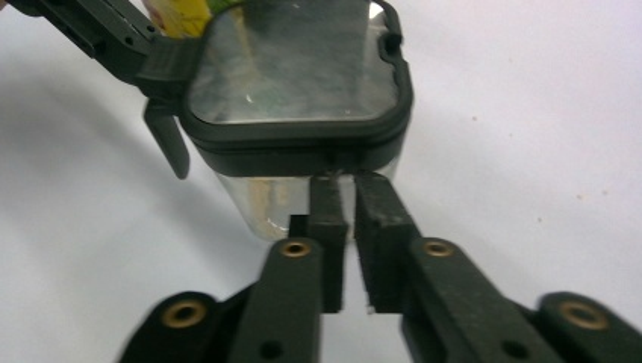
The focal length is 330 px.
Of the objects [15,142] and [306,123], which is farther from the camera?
[15,142]

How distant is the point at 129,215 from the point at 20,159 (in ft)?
0.32

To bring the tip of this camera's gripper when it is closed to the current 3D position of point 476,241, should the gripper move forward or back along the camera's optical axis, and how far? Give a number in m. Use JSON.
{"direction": "forward", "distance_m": 0.049}

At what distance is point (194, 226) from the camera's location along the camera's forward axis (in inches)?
6.99

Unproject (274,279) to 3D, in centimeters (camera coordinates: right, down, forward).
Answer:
(-0.8, 1.8, 5.9)

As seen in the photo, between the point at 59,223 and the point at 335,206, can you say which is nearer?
the point at 335,206

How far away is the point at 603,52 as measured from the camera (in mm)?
223

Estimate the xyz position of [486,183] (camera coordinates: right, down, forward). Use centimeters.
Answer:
(9.0, 0.1, 17.7)

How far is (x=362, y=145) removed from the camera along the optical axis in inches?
3.48

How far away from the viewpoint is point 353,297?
152mm

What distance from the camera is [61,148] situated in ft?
0.70

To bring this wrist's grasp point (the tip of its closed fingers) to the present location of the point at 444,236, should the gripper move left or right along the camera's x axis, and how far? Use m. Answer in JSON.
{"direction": "right", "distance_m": 0.053}

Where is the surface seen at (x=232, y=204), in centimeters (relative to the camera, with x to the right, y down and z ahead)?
(-4.9, 1.3, 18.2)

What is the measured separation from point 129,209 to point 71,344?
6.9 centimetres

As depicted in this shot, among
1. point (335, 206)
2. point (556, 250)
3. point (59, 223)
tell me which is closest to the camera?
point (335, 206)

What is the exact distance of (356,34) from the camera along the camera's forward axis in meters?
0.10

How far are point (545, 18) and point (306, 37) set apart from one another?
24.0cm

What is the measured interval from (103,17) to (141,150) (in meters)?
0.10

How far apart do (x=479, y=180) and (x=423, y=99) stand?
6.6 centimetres

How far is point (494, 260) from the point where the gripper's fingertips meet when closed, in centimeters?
9.2

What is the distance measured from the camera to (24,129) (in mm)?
225

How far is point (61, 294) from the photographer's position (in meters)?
0.16

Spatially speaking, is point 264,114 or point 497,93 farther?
point 497,93

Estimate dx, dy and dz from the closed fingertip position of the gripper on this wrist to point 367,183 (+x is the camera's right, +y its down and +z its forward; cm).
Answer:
(0.4, -0.6, -2.5)

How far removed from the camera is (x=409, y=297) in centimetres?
7.0

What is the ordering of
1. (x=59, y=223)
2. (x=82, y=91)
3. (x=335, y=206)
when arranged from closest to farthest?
1. (x=335, y=206)
2. (x=59, y=223)
3. (x=82, y=91)

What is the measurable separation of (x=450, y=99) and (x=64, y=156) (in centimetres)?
25.1
